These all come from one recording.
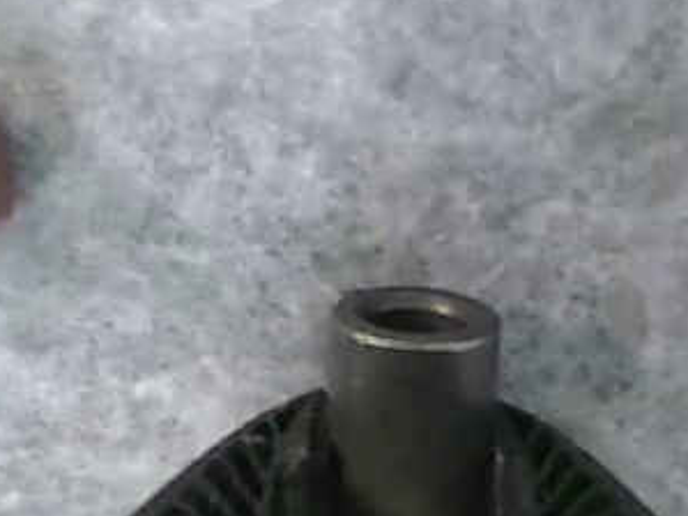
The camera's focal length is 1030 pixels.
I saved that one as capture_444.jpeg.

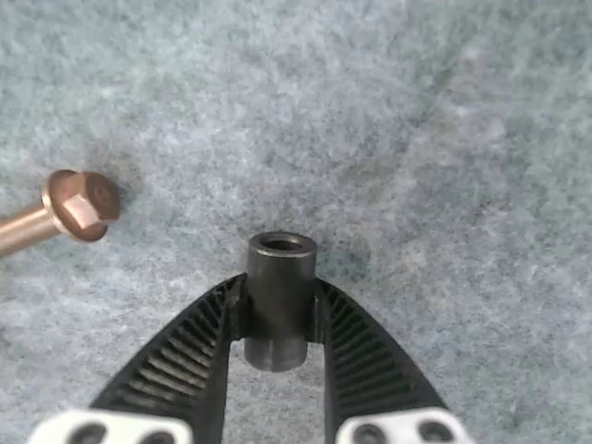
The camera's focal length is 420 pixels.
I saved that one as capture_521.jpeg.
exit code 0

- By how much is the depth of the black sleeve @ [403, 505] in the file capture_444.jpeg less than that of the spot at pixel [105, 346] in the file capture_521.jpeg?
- 22 mm.
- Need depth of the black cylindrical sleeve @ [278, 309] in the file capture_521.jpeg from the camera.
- 110 mm.
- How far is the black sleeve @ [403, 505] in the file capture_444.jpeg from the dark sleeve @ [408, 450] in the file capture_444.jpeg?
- 7 mm.
